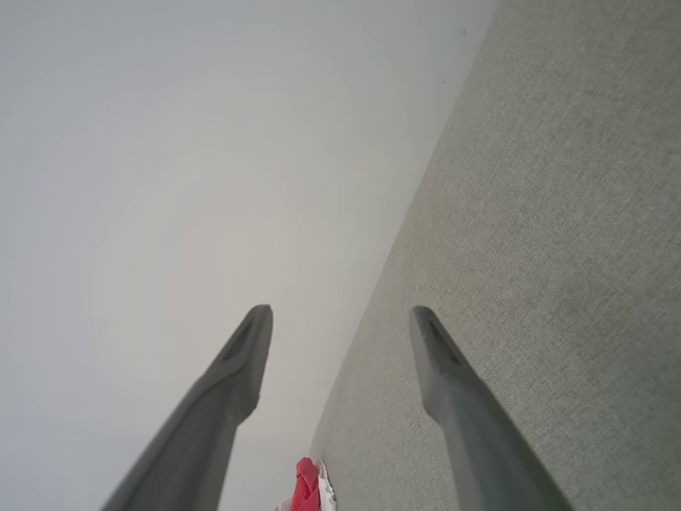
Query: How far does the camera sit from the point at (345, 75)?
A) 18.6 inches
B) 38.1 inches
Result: A) 18.6 inches
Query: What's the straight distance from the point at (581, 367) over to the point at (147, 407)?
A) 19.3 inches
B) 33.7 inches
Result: B) 33.7 inches
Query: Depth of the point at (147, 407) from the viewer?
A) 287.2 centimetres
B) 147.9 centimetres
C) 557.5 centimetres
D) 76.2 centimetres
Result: D) 76.2 centimetres
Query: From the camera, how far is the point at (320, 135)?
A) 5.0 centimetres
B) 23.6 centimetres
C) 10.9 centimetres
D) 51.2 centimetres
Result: D) 51.2 centimetres
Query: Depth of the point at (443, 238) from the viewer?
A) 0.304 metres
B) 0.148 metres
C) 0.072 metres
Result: A) 0.304 metres
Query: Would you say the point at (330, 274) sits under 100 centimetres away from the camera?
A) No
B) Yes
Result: B) Yes
